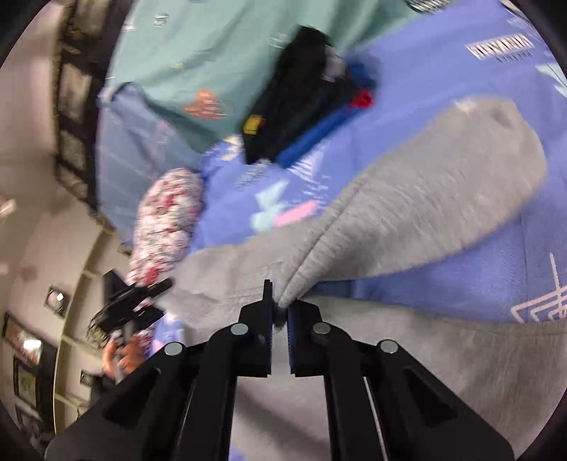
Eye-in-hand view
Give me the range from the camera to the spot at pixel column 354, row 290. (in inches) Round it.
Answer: 8
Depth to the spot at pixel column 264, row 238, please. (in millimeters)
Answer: 319
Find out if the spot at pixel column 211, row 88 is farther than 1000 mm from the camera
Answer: No.
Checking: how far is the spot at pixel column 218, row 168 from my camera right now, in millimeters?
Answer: 729
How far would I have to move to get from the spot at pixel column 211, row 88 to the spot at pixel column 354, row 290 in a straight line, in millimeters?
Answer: 677
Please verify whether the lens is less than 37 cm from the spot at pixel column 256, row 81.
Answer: No.
